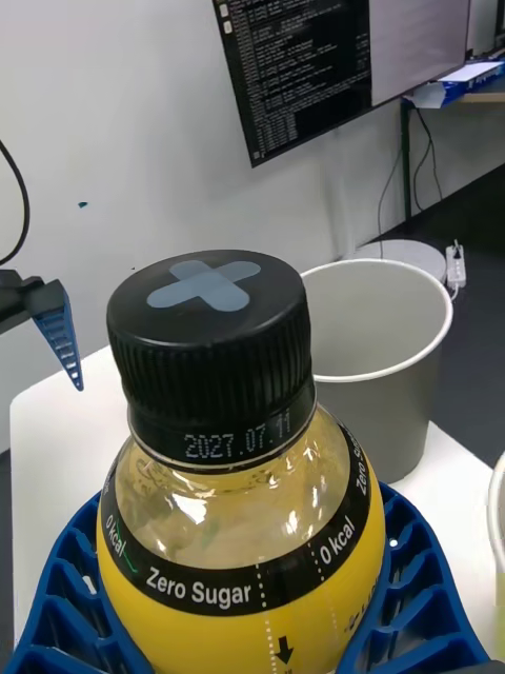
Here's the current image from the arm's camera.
Prompt: Now determine: the spot at 442,133 or the spot at 195,74, which is farther from the camera? Reply in plain English.
Response: Measured from the camera, the farther of the spot at 442,133 and the spot at 195,74 is the spot at 442,133.

Prompt: Now determine: the spot at 422,53 or the spot at 19,74, which is farther from the camera? Reply in plain English.
Response: Measured from the camera, the farther of the spot at 422,53 and the spot at 19,74 is the spot at 422,53.

Prompt: Now determine: the spot at 466,572 or the spot at 116,418, which is farther from the camera? Reply in plain English.
Response: Measured from the camera, the farther of the spot at 466,572 and the spot at 116,418 is the spot at 116,418.

Prompt: What distance is there between the spot at 442,133 and the spot at 466,572, in m? A rough figure will do. Reply in plain English.
Response: The vector from the spot at 442,133 to the spot at 466,572 has a length of 2.4 m.

